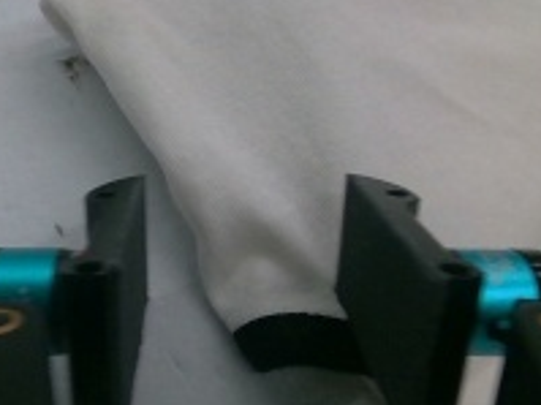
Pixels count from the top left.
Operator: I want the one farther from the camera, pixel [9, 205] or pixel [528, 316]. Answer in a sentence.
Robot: Depth comparison of pixel [9, 205] and pixel [528, 316]: the farther is pixel [9, 205].
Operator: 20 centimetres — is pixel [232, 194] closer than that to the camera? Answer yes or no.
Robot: yes
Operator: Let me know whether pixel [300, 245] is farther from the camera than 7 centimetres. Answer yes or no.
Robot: yes
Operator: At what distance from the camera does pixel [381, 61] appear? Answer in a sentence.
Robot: Relative to the camera, pixel [381, 61] sits at a depth of 14.3 centimetres.
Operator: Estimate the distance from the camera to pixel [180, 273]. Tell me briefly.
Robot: The z-distance from the camera to pixel [180, 273] is 10.3 centimetres.
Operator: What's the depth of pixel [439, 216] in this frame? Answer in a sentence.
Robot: The distance between the camera and pixel [439, 216] comes out to 11.7 centimetres.
